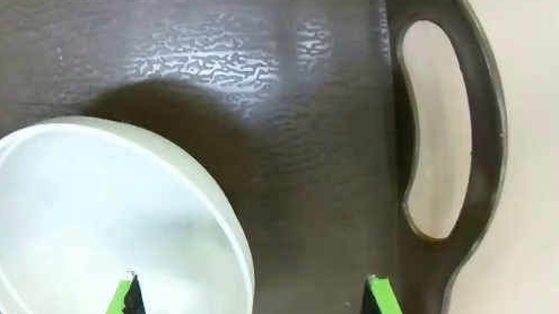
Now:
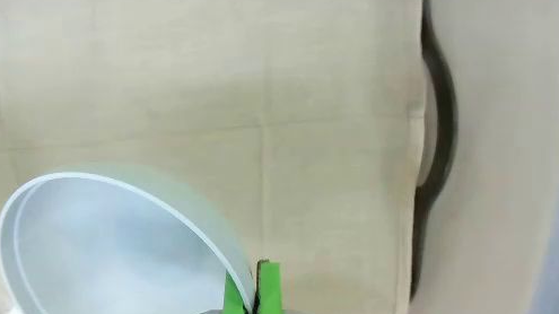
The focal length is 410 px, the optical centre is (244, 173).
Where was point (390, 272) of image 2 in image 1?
out of view
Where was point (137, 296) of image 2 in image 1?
out of view
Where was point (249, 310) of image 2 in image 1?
on the gripper
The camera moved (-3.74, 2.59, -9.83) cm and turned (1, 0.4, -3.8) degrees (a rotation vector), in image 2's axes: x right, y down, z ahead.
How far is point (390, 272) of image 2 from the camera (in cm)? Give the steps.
Same point in image 1: out of view, so can't triangulate
Estimated depth: about 27.8 cm
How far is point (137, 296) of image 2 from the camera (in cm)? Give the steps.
Same point in image 1: out of view, so can't triangulate
Estimated depth: about 18.0 cm
